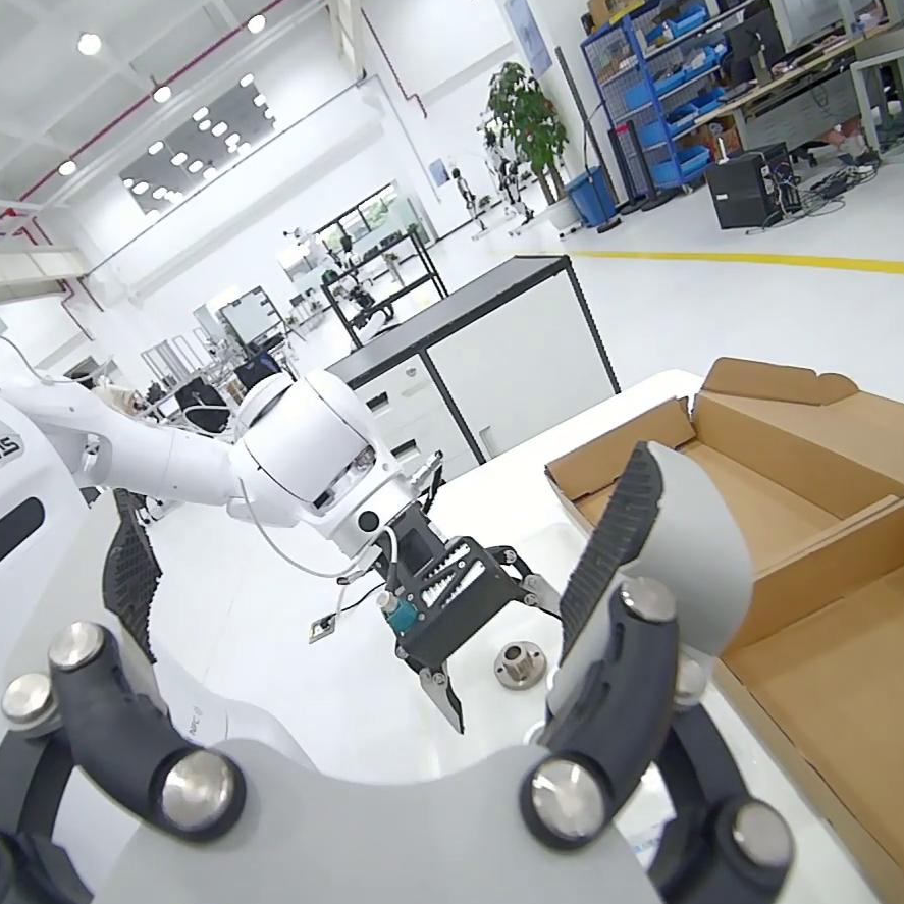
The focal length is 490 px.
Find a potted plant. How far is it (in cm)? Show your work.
Location: (524, 114)
Opposite edges: (514, 144), (558, 116)
Span in pixels = √((558 - 514)² + (144 - 116)²) = 52 px
True span ≈ 43.8 cm
Distance from the camera = focal length × true span / span in pixels = 490 × 43.8 / 52 = 412.7 cm
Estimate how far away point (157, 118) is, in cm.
574.7
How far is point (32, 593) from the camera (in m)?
0.345
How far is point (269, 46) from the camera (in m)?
5.641
